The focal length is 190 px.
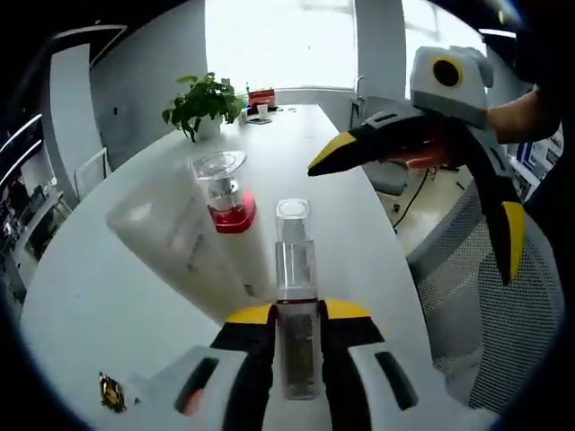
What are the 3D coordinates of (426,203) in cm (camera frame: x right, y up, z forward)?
(137.5, 11.2, 155.9)

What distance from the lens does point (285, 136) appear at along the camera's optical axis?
709mm

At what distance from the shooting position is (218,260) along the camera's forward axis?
4.33 inches

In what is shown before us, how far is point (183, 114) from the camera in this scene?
66.2cm

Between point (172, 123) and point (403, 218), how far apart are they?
177.5cm

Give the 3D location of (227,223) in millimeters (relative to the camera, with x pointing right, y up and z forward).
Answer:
(-44, -6, 129)

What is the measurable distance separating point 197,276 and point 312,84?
93.82 inches

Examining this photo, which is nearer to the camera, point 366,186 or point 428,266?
point 428,266

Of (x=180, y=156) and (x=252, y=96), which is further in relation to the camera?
(x=252, y=96)

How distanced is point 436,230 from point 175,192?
29.3 centimetres

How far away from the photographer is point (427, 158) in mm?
148

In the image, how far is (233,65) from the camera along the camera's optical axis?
167.8cm

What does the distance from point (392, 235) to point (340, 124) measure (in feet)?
7.093

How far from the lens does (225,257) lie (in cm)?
12.1

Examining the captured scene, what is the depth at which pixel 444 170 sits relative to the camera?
2166mm

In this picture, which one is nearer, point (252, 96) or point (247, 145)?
point (247, 145)

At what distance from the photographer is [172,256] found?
70 millimetres
